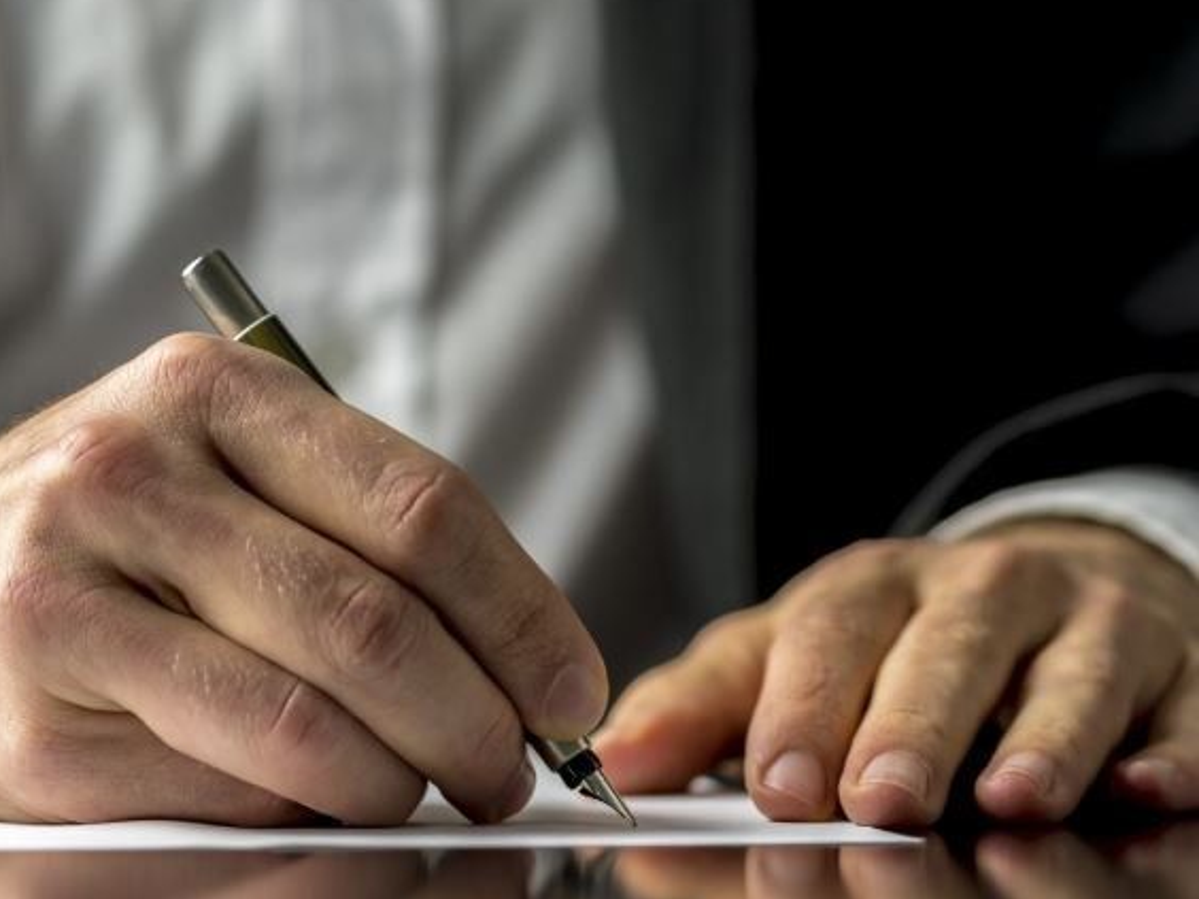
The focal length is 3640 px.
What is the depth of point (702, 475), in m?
0.790
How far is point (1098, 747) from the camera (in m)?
0.564
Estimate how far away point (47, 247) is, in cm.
78.5
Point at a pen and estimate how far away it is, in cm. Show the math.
Location: (279, 341)
Endpoints: (203, 256), (632, 825)
Apparent size = √((632 - 203)² + (825 - 256)²) = 713 px
Actual size ≈ 11.1 cm
Depth = focal length · actual size / apparent size = 3640 · 11.1 / 713 = 56.7 cm
